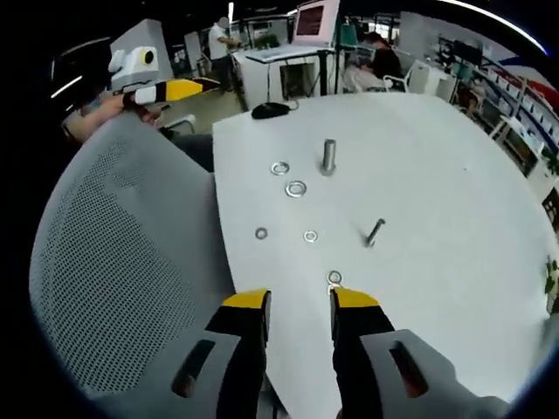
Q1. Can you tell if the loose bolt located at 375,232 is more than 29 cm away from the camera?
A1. No.

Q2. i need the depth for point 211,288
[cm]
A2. About 22.0 cm.

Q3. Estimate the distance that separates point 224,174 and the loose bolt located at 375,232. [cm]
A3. About 30.2 cm.

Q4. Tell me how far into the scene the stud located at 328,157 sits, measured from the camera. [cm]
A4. About 30.7 cm.

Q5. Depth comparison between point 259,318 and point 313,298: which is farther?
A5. Point 313,298.

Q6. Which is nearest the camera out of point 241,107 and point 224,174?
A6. Point 224,174.

